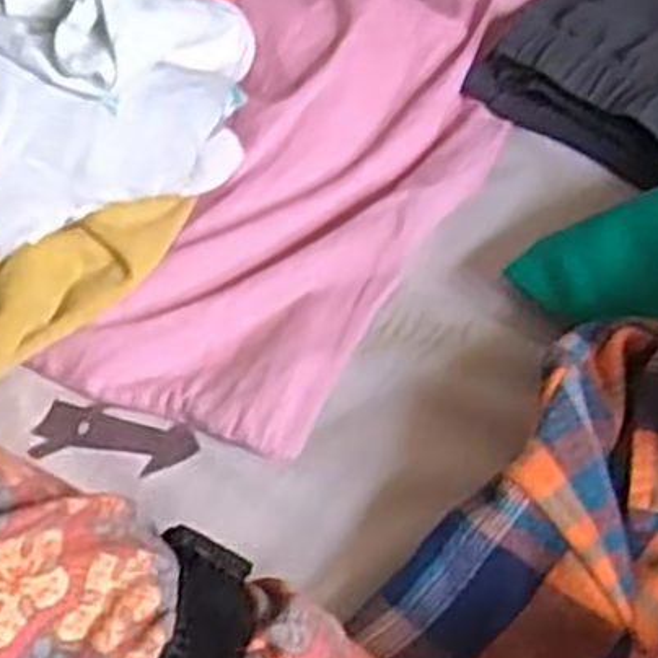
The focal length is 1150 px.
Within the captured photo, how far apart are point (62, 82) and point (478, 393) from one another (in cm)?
21.7

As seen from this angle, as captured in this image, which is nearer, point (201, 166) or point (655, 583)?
point (655, 583)

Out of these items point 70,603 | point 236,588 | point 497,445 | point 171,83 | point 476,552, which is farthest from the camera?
point 171,83

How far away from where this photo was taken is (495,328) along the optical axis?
500 millimetres

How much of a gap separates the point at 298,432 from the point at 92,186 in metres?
0.14

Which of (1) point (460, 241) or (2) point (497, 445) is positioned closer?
(2) point (497, 445)

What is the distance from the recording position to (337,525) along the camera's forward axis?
445 mm

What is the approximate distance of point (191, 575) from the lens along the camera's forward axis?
0.904 ft

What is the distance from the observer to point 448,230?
1.762ft

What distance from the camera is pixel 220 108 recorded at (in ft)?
1.77

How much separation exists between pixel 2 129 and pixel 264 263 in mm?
124

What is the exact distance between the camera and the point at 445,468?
1.496 feet

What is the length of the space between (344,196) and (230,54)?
0.313 ft

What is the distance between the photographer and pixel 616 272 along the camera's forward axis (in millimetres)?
487

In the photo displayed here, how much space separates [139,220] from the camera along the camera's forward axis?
0.53 m

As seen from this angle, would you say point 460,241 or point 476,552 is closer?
point 476,552

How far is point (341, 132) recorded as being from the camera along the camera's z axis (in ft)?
1.86

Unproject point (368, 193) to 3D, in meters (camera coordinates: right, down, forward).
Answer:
(0.019, -0.064, 0.546)

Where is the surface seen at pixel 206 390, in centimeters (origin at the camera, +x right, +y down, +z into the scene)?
(-5.2, 2.6, 49.2)

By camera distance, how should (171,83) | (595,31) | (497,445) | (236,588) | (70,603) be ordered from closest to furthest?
(70,603) < (236,588) < (497,445) < (171,83) < (595,31)

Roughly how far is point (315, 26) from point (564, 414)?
0.910ft

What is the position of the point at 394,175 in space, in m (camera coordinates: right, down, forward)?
(0.032, -0.074, 0.555)

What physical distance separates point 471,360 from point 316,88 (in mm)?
172
